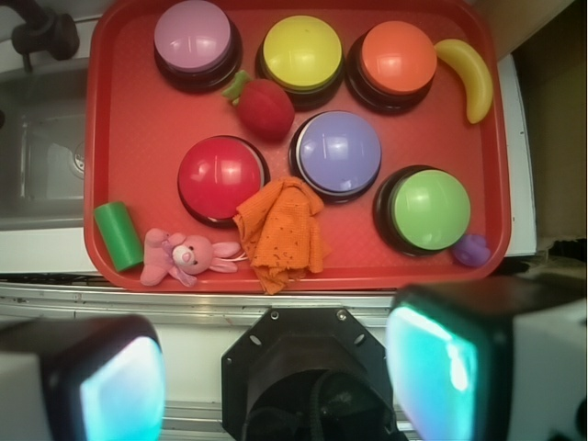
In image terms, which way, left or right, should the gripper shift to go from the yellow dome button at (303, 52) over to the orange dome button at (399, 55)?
Right
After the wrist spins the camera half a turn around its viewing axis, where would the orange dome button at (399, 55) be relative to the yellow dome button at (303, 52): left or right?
Left
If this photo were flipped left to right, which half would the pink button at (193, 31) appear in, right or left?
Right
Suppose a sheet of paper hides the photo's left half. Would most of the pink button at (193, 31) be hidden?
Yes
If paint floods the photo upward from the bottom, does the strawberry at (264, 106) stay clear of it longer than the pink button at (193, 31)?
No
